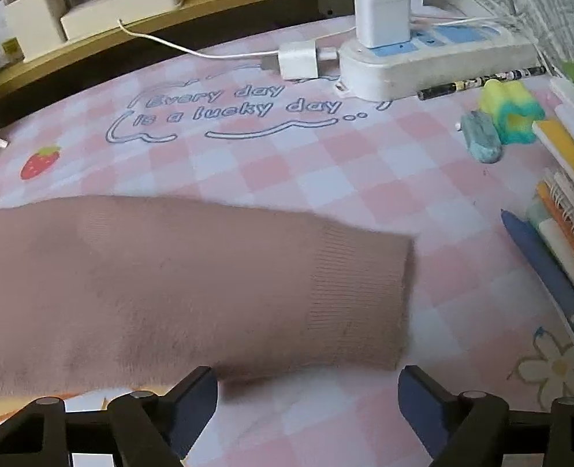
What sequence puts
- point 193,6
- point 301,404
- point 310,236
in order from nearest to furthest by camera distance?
point 301,404 → point 310,236 → point 193,6

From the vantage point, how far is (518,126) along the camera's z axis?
23.3 centimetres

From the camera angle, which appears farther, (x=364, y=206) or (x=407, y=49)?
(x=407, y=49)

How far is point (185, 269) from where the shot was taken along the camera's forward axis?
196mm

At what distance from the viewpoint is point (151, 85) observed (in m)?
0.35

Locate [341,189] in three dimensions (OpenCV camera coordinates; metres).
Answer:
(0.029, -0.024, 0.229)

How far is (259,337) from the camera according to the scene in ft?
0.56

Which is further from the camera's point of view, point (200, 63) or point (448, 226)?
point (200, 63)

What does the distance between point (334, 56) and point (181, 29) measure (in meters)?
0.20

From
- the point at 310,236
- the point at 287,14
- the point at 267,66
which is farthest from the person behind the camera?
the point at 287,14

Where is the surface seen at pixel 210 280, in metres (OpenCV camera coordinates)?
(-0.034, 0.021, 0.191)

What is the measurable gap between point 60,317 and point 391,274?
0.16m

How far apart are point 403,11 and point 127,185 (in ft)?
0.71

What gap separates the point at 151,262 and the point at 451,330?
140 mm

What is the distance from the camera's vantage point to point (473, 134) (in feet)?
0.77

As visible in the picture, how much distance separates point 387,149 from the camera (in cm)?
24.7

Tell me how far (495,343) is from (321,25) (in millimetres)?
339

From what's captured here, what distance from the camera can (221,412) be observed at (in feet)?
0.51

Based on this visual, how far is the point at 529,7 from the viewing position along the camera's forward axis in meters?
0.49

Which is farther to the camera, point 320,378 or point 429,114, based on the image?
point 429,114

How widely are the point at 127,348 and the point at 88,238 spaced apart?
2.79 inches

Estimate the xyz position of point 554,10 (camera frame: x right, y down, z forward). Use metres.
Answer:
(0.389, -0.344, 0.488)

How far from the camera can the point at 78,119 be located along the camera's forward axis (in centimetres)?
33.6
